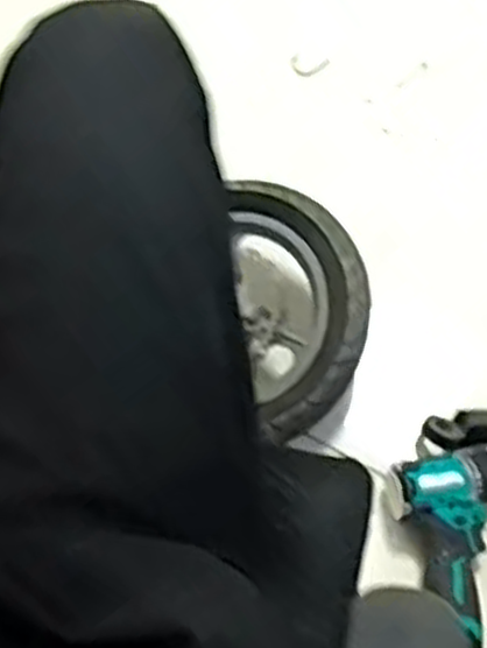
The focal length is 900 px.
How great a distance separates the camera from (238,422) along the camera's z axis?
446 millimetres

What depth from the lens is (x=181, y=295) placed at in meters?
0.44

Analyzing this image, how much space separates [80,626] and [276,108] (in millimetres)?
914

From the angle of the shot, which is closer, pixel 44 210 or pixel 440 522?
pixel 44 210

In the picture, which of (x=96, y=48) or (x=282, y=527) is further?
(x=96, y=48)

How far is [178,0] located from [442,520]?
78.1 centimetres

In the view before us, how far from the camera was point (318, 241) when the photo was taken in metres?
0.94

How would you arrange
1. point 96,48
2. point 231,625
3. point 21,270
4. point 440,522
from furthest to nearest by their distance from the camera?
1. point 440,522
2. point 96,48
3. point 21,270
4. point 231,625

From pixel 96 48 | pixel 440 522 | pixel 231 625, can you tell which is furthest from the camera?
pixel 440 522

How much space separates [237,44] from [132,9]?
70.9 centimetres

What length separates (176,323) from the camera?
0.43 metres

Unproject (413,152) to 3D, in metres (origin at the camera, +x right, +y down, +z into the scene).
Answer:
(0.220, -0.223, 1.150)

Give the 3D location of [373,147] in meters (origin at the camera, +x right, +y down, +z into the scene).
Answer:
(0.168, -0.228, 1.148)

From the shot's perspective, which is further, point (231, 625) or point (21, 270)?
point (21, 270)

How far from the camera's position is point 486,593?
91.1 cm

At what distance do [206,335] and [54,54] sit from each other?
190 mm

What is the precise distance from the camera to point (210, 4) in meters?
1.24

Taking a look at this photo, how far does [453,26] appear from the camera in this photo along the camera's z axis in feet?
4.04

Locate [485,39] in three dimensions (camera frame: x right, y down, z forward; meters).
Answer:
(0.338, -0.398, 1.221)

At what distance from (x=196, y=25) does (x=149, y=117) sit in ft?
2.58

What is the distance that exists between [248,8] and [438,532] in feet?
2.45

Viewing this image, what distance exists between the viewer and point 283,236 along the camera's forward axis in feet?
3.14

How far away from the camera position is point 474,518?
0.90 meters
